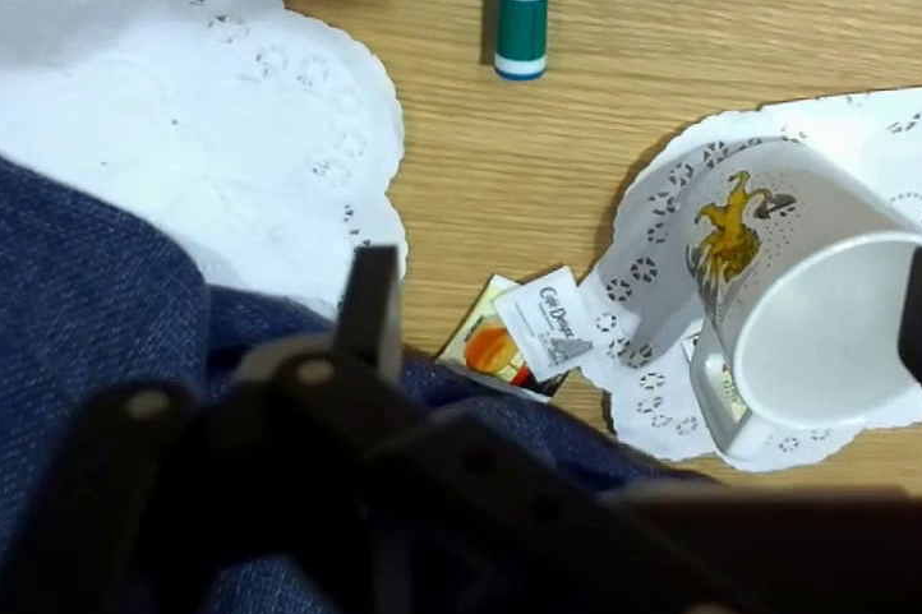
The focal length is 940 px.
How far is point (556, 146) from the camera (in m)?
0.395
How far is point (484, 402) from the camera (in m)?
0.417
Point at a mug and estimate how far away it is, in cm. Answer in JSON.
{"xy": [803, 244], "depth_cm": 33.2}
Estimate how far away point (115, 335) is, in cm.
36.2
